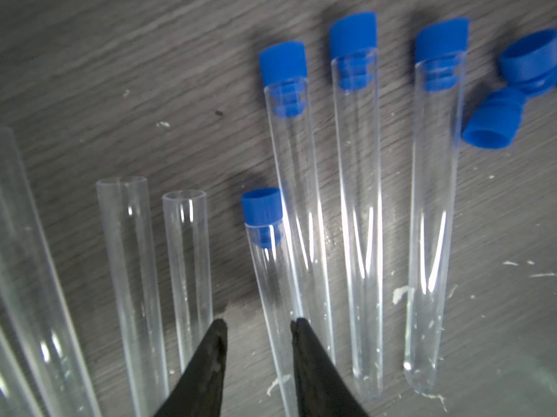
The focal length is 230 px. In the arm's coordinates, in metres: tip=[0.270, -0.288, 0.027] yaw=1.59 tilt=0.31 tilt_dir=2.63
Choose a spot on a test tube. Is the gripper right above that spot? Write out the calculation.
Test tube: at (440, 49)
Spot straight below the gripper: (247, 313)
Offset right in the image ≈ 0.068 m
Offset up in the image ≈ 0.101 m
Image right, in the arm's axes = (cos(yaw), sin(yaw)) = (cos(1.59), sin(1.59)) = (-0.019, 1.000)
Image up, in the arm's axes = (-sin(yaw), cos(yaw)) = (-1.000, -0.019)
Move = offset right · image right + offset up · image up = 0.068 · (-0.019, 1.000) + 0.101 · (-1.000, -0.019) = (-0.102, 0.066) m
Target = tip + move = (0.270, -0.288) + (-0.102, 0.066) = (0.168, -0.222) m
Length of the move = √((-0.102)² + 0.066²) = 0.121 m
Lined up (within 0.02 m)? 0.121 ≥ 0.02, so no
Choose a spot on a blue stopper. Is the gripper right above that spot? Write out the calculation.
Blue stopper: at (494, 123)
Spot straight below the gripper: (247, 313)
Offset right in the image ≈ 0.096 m
Offset up in the image ≈ 0.077 m
Image right, in the arm's axes = (cos(yaw), sin(yaw)) = (cos(1.59), sin(1.59)) = (-0.019, 1.000)
Image up, in the arm's axes = (-sin(yaw), cos(yaw)) = (-1.000, -0.019)
Move = offset right · image right + offset up · image up = 0.096 · (-0.019, 1.000) + 0.077 · (-1.000, -0.019) = (-0.079, 0.095) m
Target = tip + move = (0.270, -0.288) + (-0.079, 0.095) = (0.191, -0.193) m
Length of the move = √((-0.079)² + 0.095²) = 0.124 m
Lined up (within 0.02 m)? 0.124 ≥ 0.02, so no
